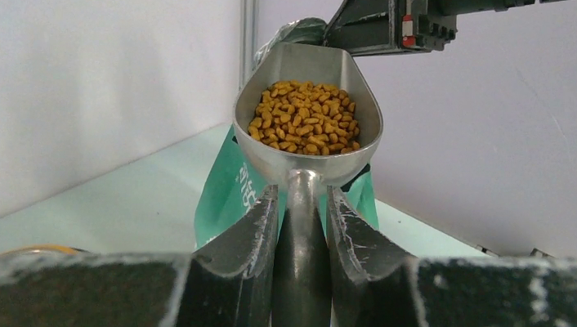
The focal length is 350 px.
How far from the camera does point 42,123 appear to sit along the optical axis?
23.11 inches

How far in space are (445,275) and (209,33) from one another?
0.818 meters

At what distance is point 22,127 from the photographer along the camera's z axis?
56.8 cm

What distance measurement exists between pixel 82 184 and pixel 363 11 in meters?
0.629

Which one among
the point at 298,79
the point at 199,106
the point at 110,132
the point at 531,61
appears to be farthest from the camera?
the point at 199,106

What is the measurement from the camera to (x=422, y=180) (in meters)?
0.713

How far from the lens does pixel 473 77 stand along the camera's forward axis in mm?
580

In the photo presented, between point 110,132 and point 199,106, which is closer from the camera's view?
point 110,132

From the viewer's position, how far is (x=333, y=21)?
27.3 cm

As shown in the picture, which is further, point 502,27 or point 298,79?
point 502,27

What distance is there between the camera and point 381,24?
248mm

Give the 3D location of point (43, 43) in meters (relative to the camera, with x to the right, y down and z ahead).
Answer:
(-0.369, -0.181, 0.545)

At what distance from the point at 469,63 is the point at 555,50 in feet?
0.402

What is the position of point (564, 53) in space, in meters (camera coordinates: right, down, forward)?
(0.411, -0.163, 0.488)

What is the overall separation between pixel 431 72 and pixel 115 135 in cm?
60.9

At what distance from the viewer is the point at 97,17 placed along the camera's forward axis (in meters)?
0.586

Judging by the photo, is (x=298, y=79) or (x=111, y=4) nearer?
(x=298, y=79)

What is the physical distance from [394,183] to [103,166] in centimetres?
59.5

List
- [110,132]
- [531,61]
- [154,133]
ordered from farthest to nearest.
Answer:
[154,133] → [110,132] → [531,61]

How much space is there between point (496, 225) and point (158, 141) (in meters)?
0.713

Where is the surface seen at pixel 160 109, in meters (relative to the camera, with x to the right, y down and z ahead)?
(-0.268, -0.115, 0.754)

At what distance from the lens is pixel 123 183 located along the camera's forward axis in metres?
0.693

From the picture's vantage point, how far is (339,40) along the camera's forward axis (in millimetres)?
273
